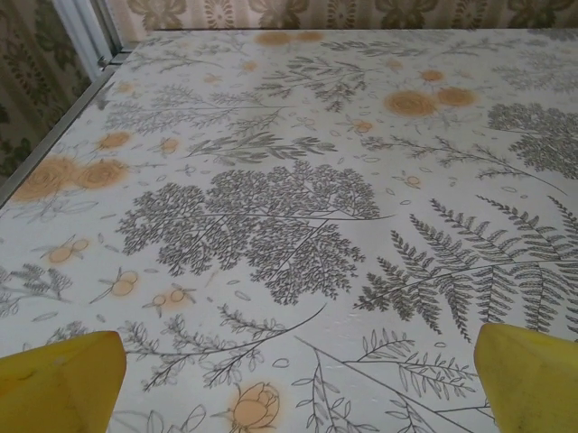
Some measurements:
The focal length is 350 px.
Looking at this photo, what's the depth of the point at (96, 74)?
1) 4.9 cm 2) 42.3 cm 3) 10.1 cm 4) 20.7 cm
2)
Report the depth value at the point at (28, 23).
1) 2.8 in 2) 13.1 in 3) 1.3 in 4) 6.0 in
2)
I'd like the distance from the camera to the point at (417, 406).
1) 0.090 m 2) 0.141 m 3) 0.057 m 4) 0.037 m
2)
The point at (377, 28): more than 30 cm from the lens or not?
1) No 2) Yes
2)
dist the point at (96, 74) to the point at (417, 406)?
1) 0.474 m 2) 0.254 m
1)
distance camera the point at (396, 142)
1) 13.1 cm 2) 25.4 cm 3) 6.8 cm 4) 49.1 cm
2)
